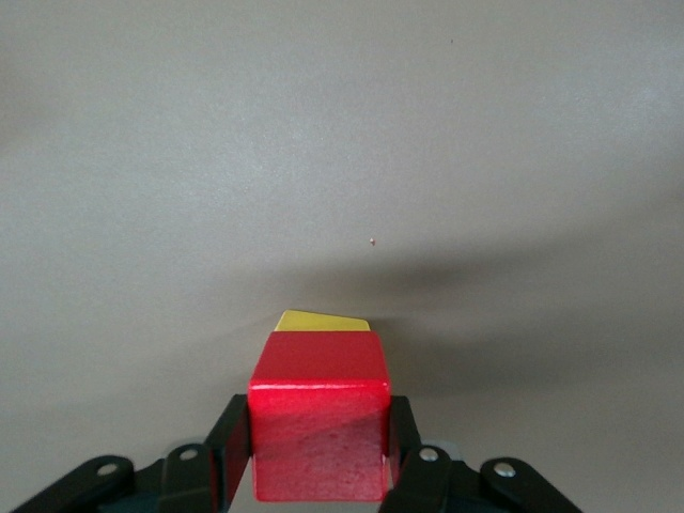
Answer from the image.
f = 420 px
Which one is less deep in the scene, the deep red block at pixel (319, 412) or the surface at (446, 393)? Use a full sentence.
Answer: Between the surface at (446, 393) and the deep red block at pixel (319, 412), the nearer to the camera turns out to be the deep red block at pixel (319, 412).
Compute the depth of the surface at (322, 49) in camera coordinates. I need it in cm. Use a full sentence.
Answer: Along the camera's viewing axis, the surface at (322, 49) is 22.0 centimeters out.
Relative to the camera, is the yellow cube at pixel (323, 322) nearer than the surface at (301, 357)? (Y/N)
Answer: N
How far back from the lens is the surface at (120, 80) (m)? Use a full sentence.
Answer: The z-distance from the camera to the surface at (120, 80) is 0.219 meters.
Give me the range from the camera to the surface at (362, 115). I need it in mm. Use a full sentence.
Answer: From where the picture was taken, the surface at (362, 115) is about 225 millimeters away.
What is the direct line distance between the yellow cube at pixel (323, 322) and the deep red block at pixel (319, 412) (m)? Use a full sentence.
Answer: Measured in 3D, the distance from the yellow cube at pixel (323, 322) to the deep red block at pixel (319, 412) is 0.087 meters.
